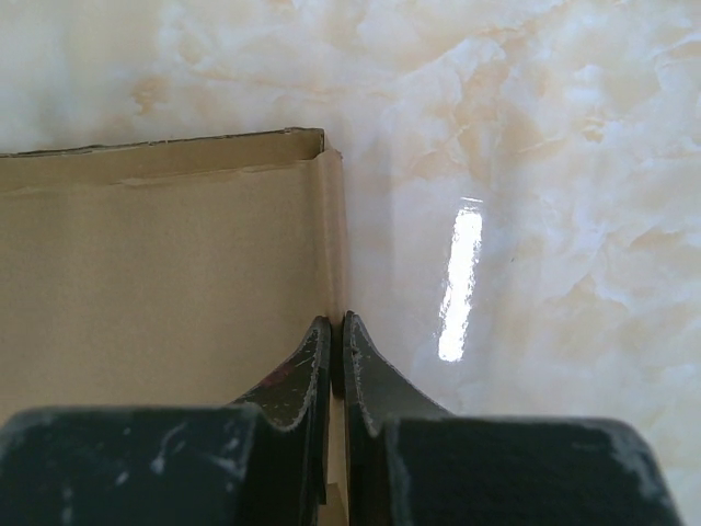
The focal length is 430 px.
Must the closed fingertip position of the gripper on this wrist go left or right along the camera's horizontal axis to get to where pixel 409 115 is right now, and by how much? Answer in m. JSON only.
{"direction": "right", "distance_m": 0.026}

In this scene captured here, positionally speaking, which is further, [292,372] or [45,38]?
[45,38]

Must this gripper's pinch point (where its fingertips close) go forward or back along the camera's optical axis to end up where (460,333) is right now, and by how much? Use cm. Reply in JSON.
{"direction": "forward", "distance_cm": 2.1}

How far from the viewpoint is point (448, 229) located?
0.540 ft

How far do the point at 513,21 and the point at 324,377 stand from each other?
5.71 inches

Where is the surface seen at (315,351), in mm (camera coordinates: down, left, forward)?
(21, 9, 108)

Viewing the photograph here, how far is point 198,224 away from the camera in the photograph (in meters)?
0.163

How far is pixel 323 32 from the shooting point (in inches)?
6.11

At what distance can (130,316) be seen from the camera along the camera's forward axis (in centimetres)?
16.7

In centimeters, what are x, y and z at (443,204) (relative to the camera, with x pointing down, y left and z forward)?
(-2.4, -3.5, 16.3)

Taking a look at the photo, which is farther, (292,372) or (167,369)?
(167,369)

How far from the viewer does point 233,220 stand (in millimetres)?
163

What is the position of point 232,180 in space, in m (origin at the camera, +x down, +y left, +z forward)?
(-0.033, 0.044, 0.162)

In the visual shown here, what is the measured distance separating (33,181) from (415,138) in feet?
0.478

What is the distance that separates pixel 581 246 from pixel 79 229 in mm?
194

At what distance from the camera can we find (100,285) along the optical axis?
16.6 centimetres

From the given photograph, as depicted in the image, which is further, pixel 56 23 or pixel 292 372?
pixel 56 23

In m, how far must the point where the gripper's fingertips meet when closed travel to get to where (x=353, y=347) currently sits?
0.039

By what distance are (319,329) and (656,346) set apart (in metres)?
0.140

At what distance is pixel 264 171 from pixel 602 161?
0.128 m

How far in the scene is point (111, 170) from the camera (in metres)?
0.161

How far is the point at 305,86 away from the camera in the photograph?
15.8cm

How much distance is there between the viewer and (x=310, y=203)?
6.41 inches

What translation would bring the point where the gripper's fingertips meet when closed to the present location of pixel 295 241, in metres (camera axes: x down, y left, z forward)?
(-0.030, 0.017, 0.015)

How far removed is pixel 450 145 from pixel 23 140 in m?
0.161
